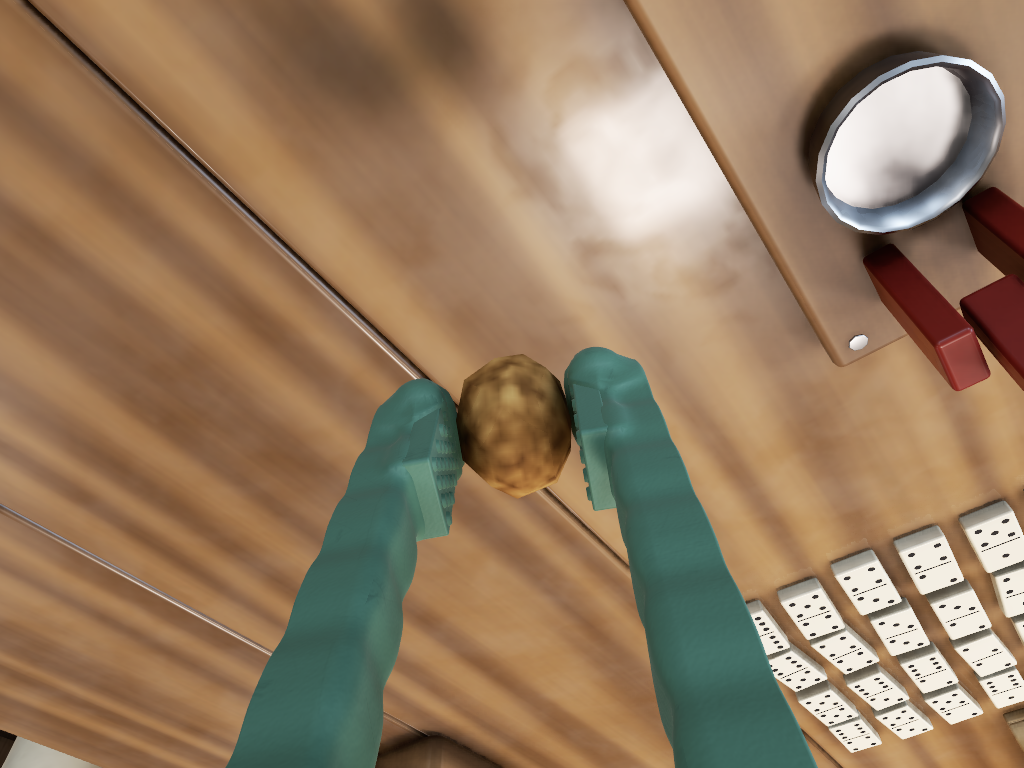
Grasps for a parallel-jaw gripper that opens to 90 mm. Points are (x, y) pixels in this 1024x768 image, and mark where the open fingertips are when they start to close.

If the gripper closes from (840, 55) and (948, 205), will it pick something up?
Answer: No

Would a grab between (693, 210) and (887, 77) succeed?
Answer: No

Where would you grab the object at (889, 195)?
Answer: [[775, 189], [1022, 89]]

